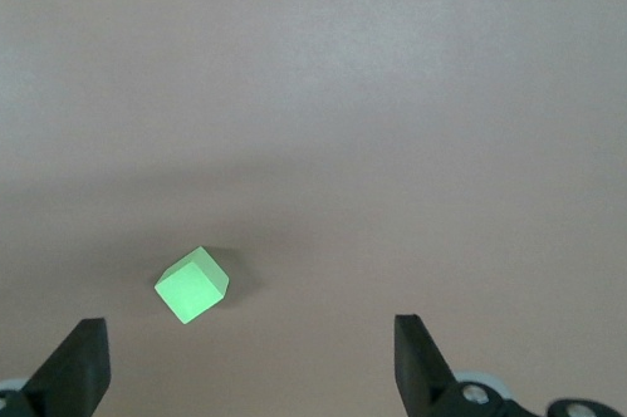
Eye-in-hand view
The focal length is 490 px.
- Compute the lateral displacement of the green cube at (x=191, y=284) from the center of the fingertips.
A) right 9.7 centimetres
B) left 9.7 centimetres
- B
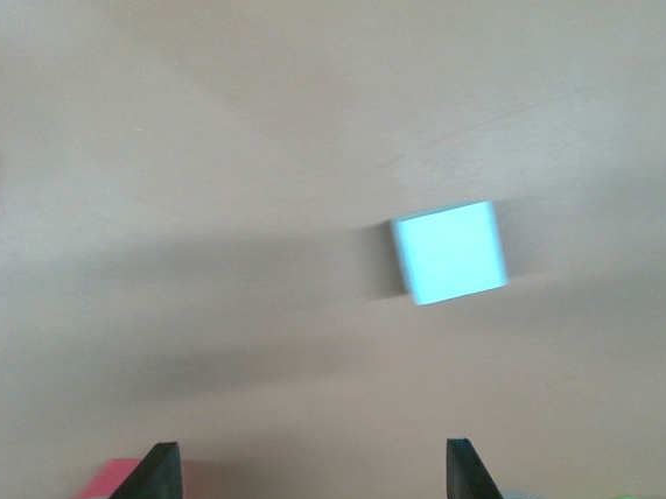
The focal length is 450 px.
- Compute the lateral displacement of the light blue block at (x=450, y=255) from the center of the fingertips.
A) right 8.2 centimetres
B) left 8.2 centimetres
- A
